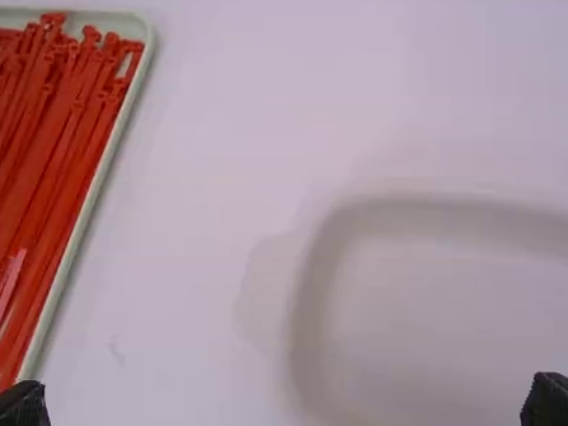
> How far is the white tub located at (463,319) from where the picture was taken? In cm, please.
27.2
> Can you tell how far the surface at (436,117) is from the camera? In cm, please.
32.6
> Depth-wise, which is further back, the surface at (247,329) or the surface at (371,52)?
surface at (371,52)
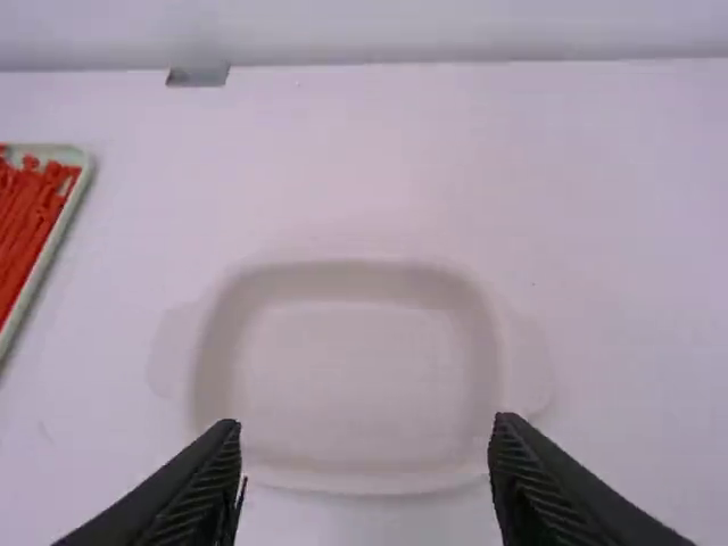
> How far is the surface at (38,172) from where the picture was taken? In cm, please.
40.1
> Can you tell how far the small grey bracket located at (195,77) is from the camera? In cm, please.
47.2
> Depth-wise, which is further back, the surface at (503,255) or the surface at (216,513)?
surface at (503,255)
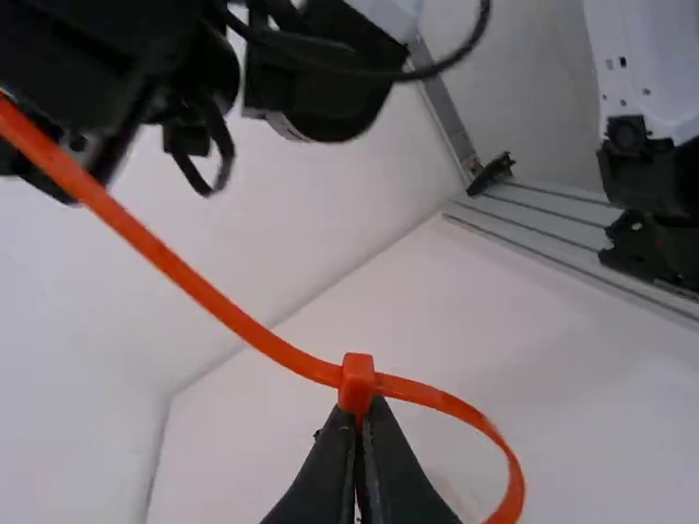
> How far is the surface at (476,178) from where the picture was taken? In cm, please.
78.9
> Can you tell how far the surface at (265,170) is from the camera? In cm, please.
79.6
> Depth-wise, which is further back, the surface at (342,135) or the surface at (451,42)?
surface at (451,42)
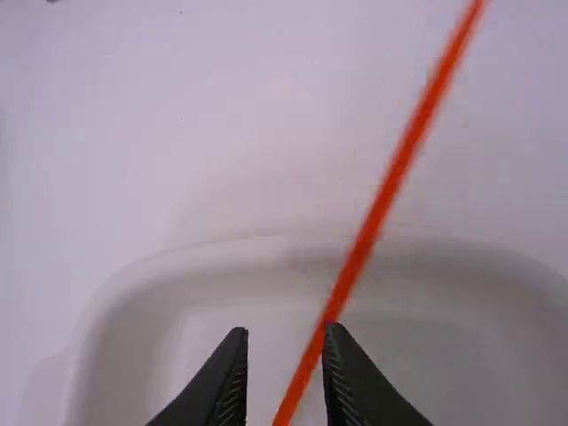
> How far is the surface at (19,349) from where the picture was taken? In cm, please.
21.4
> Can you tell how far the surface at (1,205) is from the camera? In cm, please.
25.3
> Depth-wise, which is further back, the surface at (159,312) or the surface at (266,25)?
surface at (266,25)
